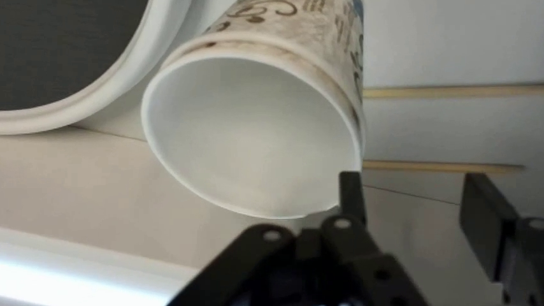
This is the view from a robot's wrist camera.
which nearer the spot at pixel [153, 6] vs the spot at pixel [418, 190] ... the spot at pixel [153, 6]
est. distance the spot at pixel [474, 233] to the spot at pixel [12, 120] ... 34.1 cm
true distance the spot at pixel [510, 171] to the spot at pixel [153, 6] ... 25.7 cm
